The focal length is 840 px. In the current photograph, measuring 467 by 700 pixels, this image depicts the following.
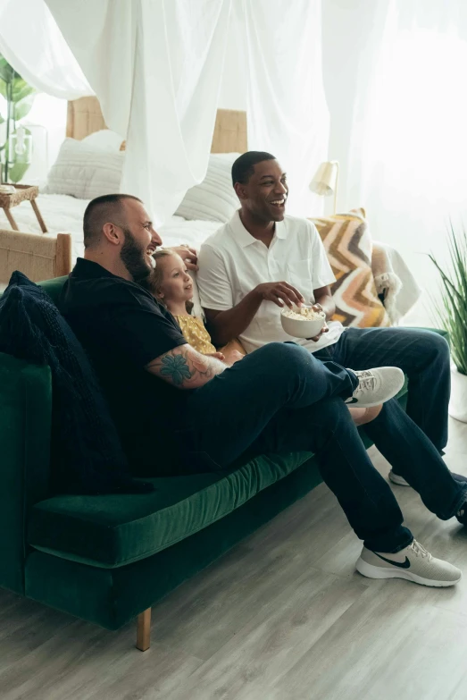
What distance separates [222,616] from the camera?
2.13 m

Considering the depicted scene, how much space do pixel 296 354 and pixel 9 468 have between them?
2.45 feet

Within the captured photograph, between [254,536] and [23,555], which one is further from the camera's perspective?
[254,536]

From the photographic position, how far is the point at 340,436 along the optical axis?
86.4 inches

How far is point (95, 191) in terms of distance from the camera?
16.0 feet

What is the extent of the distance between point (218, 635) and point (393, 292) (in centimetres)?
181

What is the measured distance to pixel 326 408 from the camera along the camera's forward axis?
2.20m

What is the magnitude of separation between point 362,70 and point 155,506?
3.72 metres

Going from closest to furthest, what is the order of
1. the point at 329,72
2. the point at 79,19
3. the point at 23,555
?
the point at 23,555, the point at 79,19, the point at 329,72

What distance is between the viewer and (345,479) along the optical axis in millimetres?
2213

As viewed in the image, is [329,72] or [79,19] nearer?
[79,19]

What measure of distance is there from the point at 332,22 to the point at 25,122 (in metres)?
2.37

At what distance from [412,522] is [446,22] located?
3.11 metres

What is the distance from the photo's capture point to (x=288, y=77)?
4.20 metres

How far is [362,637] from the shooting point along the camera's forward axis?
204cm

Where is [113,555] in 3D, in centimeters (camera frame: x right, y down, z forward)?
(-25, 43, 178)

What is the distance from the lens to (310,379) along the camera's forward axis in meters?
2.12

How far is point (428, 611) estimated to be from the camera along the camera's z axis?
2.16 m

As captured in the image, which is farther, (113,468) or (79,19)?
(79,19)

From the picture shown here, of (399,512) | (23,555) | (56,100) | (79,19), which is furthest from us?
(56,100)

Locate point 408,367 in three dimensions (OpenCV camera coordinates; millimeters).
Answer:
(601, 61, 2891)

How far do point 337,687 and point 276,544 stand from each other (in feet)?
2.23

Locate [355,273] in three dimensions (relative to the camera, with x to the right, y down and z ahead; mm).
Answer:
(493, -309, 3389)
